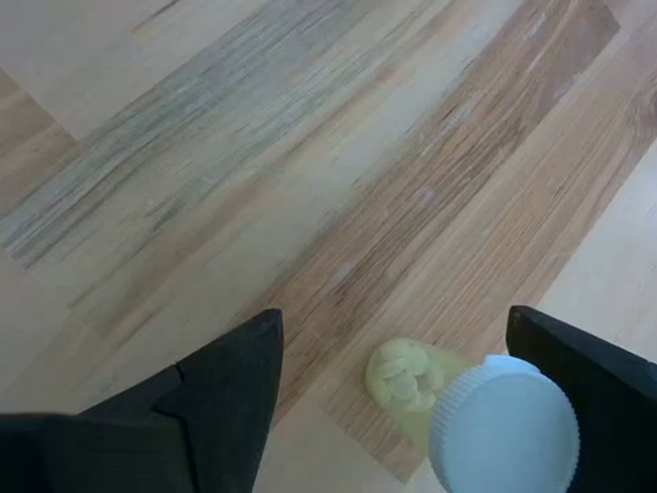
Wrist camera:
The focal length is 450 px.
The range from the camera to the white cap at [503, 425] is 0.07 m.
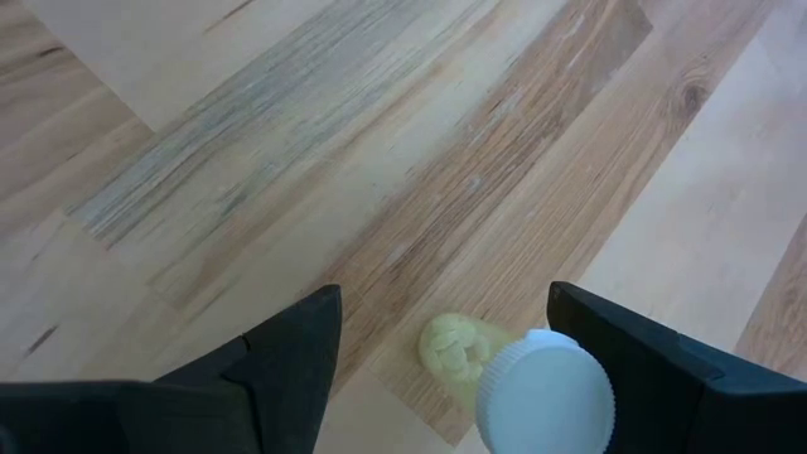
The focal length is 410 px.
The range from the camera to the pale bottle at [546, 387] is 0.07 m.
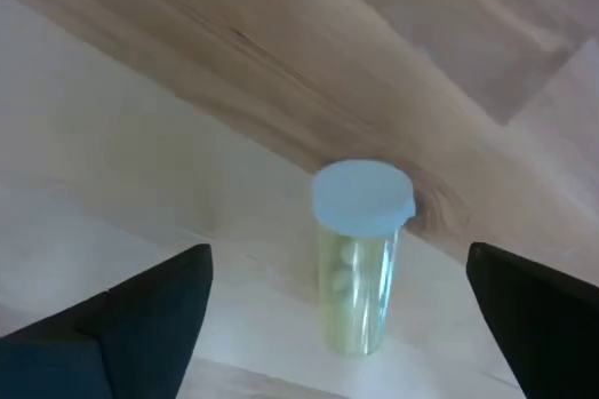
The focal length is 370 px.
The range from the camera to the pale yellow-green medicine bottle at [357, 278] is 0.13 m.
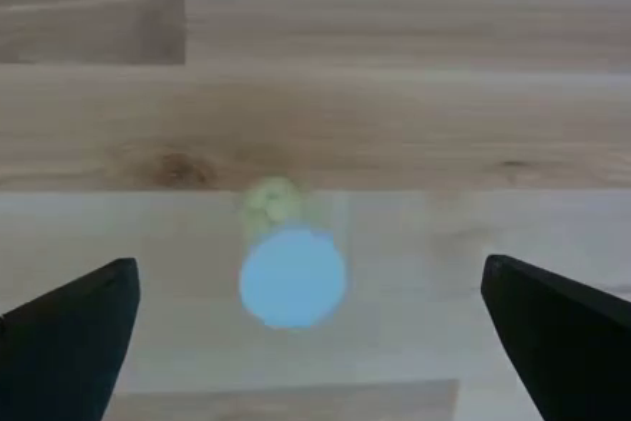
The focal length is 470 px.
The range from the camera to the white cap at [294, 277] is 0.11 m.
